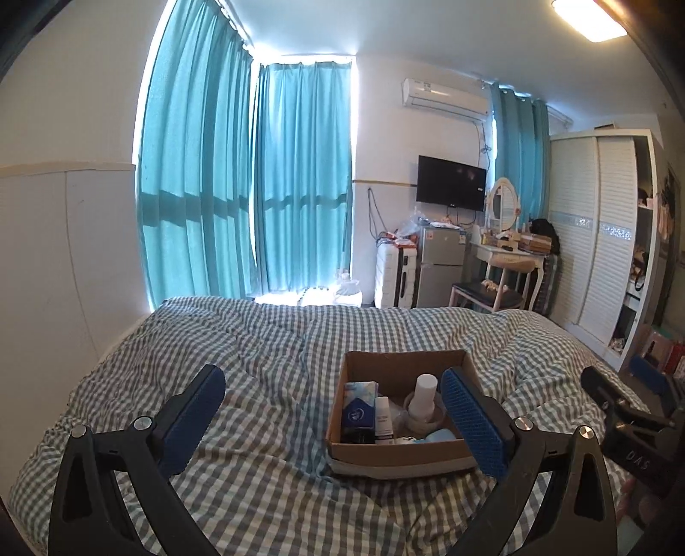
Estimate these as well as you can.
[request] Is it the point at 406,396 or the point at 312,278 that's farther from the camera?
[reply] the point at 312,278
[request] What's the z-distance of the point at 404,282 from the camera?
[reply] 209 centimeters
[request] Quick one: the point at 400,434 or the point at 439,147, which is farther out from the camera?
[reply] the point at 439,147
